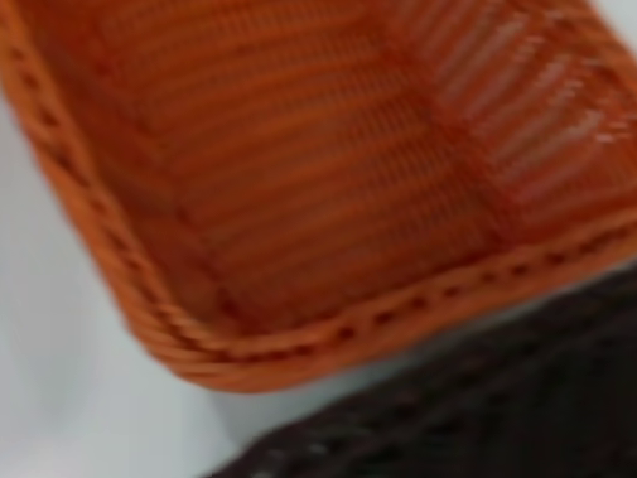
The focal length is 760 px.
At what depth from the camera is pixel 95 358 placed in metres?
0.29

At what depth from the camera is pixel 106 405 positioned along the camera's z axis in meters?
0.28

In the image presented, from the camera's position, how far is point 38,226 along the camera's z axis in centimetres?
31.2

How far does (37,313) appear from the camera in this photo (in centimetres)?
29.5

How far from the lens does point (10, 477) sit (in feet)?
0.88

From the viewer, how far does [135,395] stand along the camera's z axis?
285 mm

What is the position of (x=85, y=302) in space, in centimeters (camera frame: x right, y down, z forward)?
(-9.0, 2.4, 29.9)

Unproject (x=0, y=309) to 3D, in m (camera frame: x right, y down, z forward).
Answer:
(-0.120, 0.027, 0.294)

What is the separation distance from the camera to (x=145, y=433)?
279 millimetres

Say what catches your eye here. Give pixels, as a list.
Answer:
- orange basket [309,155]

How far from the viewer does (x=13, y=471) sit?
0.27 metres
